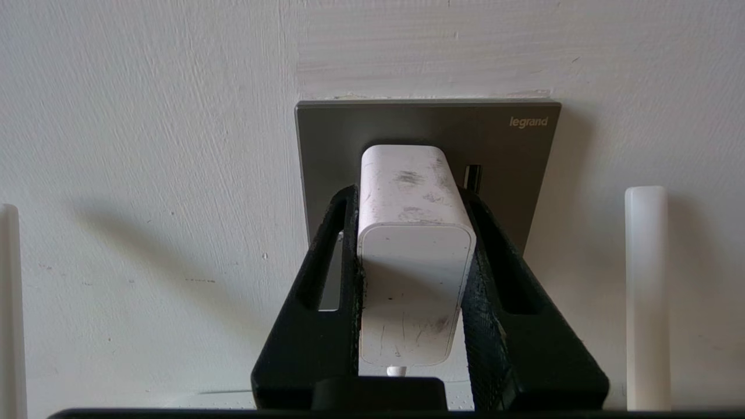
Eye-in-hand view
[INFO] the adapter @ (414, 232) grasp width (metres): 0.03
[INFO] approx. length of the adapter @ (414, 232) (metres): 0.07
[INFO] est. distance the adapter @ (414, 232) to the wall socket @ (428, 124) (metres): 0.05
